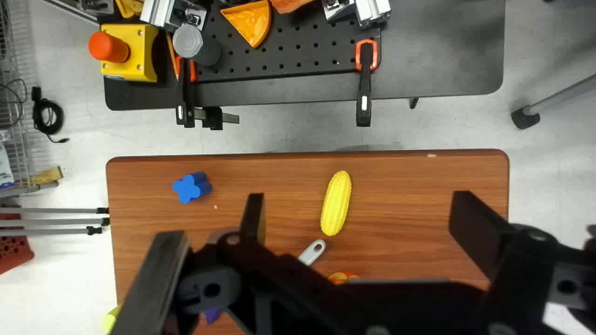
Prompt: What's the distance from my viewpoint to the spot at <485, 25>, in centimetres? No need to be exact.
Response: Roughly 45 centimetres from the viewpoint.

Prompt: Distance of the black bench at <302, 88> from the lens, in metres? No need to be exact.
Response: The depth is 0.52 metres.

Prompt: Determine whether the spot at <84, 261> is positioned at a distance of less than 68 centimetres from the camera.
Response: No.

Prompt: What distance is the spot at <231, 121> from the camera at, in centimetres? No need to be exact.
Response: Close to 71 centimetres.

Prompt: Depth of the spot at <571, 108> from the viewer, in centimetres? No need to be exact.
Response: The camera is 110 centimetres from the spot at <571, 108>.

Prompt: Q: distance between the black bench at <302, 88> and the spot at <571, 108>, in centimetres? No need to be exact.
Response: 104 centimetres

